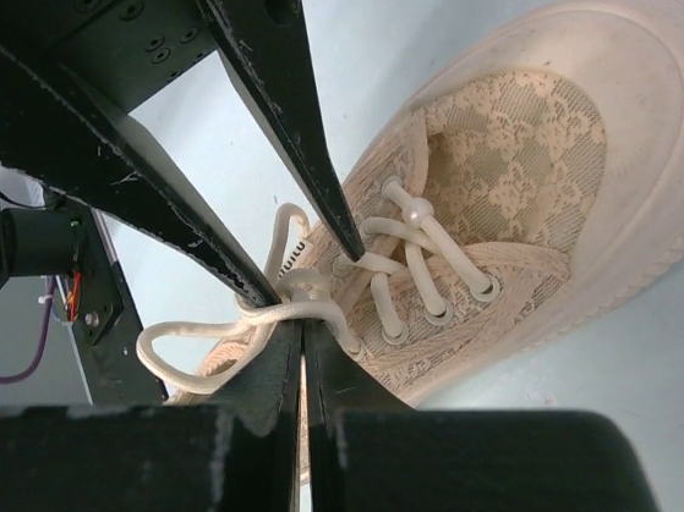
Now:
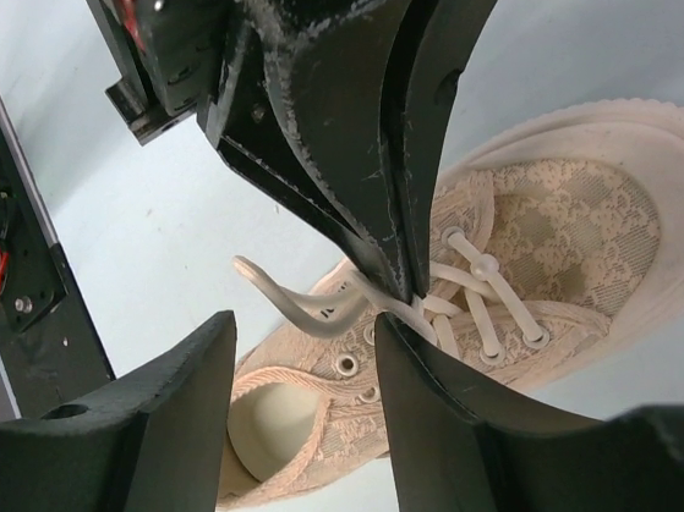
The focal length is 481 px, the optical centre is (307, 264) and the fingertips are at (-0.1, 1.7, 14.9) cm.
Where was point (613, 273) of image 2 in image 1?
[563, 197]
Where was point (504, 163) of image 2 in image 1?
[435, 95]
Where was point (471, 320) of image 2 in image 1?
[410, 275]
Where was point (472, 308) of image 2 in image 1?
[410, 261]
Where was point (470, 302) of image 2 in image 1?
[408, 255]
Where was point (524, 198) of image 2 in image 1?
[469, 133]
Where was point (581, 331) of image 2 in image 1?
[533, 274]
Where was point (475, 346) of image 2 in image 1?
[418, 304]
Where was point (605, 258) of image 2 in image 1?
[555, 183]
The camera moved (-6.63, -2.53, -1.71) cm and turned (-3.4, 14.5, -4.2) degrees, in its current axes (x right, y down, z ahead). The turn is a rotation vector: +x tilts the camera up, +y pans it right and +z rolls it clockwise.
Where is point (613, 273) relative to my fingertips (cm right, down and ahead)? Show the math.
Same point in image 1: (563, 197)
Lens distortion: small
Corrected for the turn = (563, 197) rotated by (3.4, -14.5, 4.2) degrees = (429, 188)
Parallax in x = 429 - 613 = -184 px
Pixels from centre = 429 - 307 = 122 px
Depth = (focal length * move right - pixels from centre * move ahead) / parallax = (481 * (-6.63) - 122 * (-1.71)) / (-184) = (-3189.03 - (-208.62)) / (-184) = -2980.41 / (-184) = 16.2 cm
Right of the camera ~ 10.5 cm
Down from the camera ~ 0.3 cm
Offset = (right, down, depth) - fingertips = (10.5, 0.3, 16.2) - (-0.1, 1.7, 14.9) = (10.6, -1.4, 1.3) cm
Would closing now pinch that exact spot? no
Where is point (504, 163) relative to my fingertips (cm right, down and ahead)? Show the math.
Same point in image 1: (435, 95)
Lens distortion: small
Corrected for the turn = (435, 95) rotated by (3.4, -14.5, 4.2) degrees = (325, 74)
Parallax in x = 325 - 504 = -179 px
Pixels from centre = 325 - 307 = 18 px
Depth = (focal length * move right - pixels from centre * move ahead) / parallax = (481 * (-6.63) - 18 * (-1.71)) / (-179) = (-3189.03 - (-30.78)) / (-179) = -3158.25 / (-179) = 17.6 cm
Right of the camera = (x - centre x) * depth / focal length = (504 - 307) * 17.6 / 481 = 7.2 cm
Down from the camera = (y - centre y) * depth / focal length = (163 - 264) * 17.6 / 481 = -3.7 cm
Offset = (right, down, depth) - fingertips = (7.2, -3.7, 17.6) - (-0.1, 1.7, 14.9) = (7.3, -5.4, 2.7) cm
Would closing now pinch that exact spot? no
